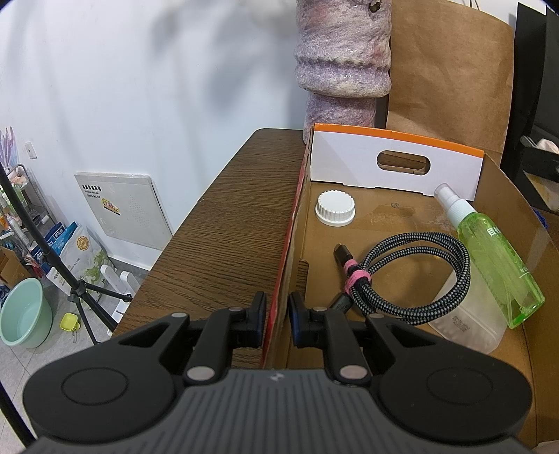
depth at the white ribbed cap at (334, 208): 24.4 cm
the tripod at (75, 290) camera range: 50.2 cm
depth at the brown wooden table at (224, 224): 26.3 cm
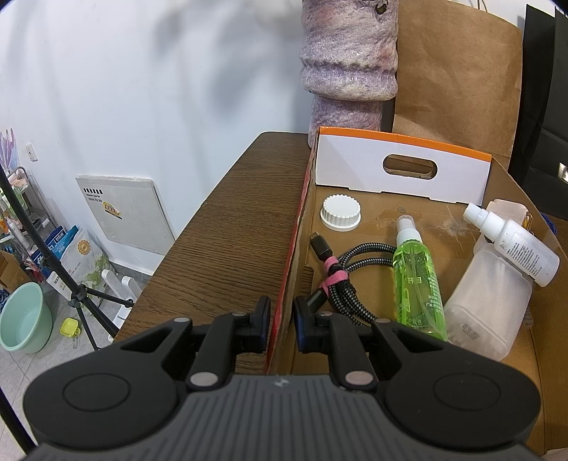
depth at the white cap at (340, 213): 24.4 cm
the surface at (455, 135) camera range: 30.2 cm
depth at the table at (234, 227): 26.4 cm
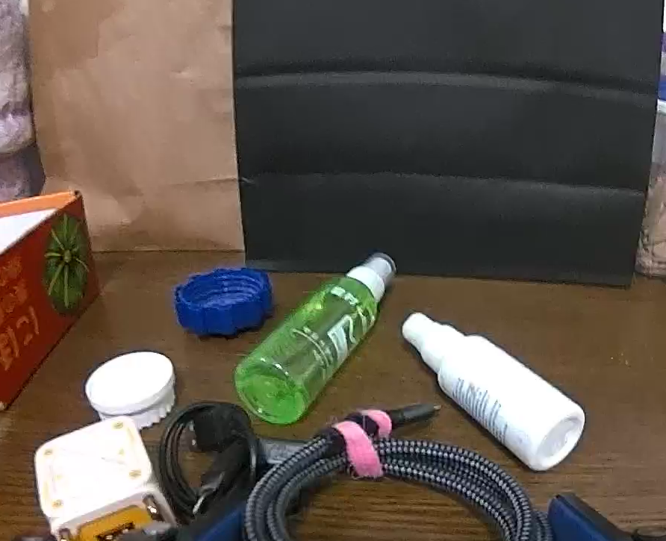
depth at the surface at (14, 135): 40.9 cm
the surface at (547, 50) camera range: 28.2 cm
depth at the surface at (437, 339): 23.2 cm
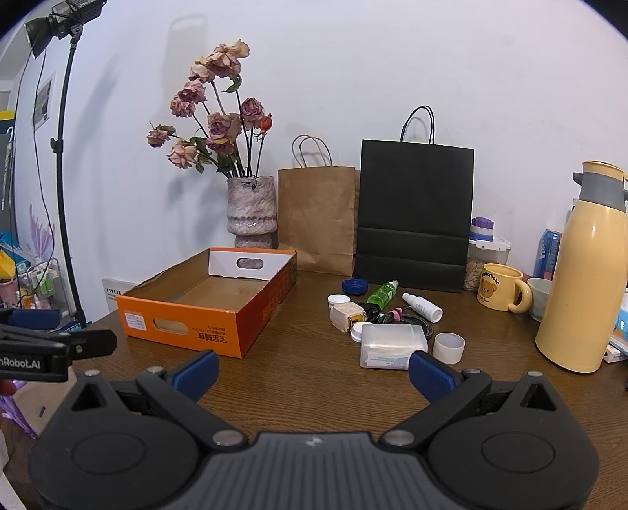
depth at the wooden table at (314, 377): 34.2 cm
the orange box at (204, 310) camera range: 35.2 cm
depth at the surface at (487, 240): 56.8 cm
